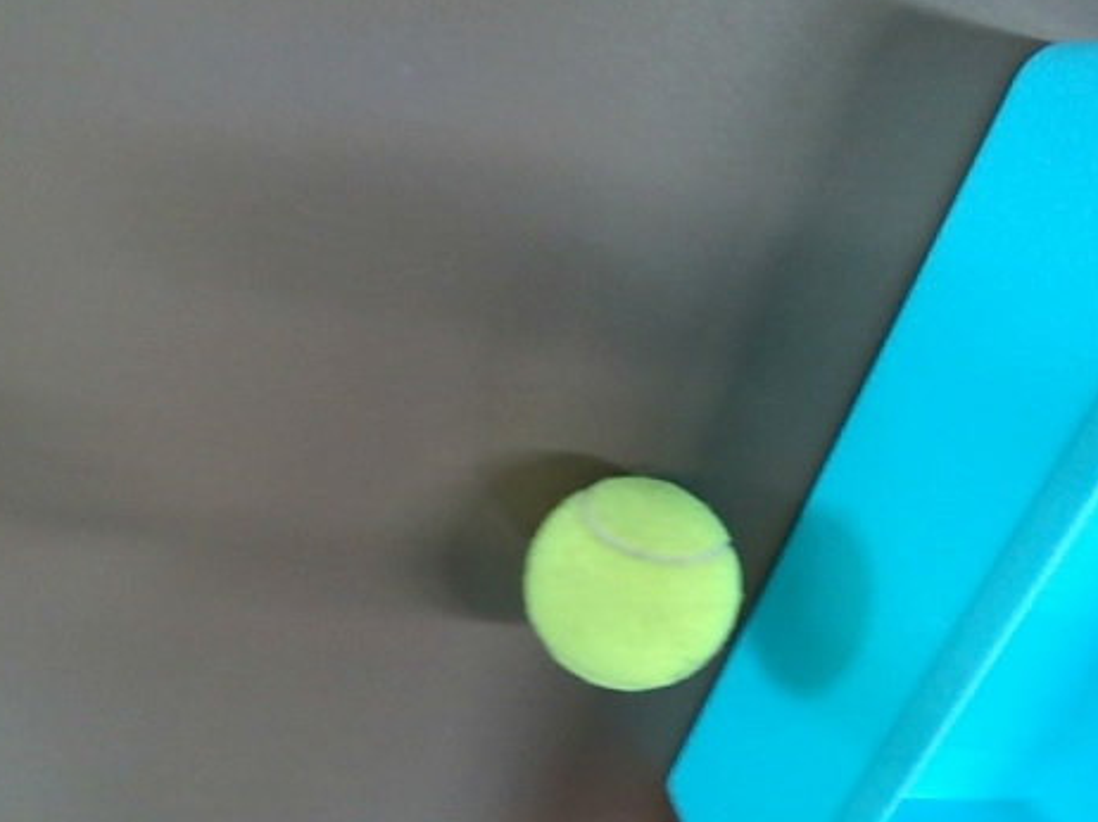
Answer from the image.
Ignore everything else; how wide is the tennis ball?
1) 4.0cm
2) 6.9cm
2
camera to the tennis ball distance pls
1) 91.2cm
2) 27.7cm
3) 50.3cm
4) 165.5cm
2
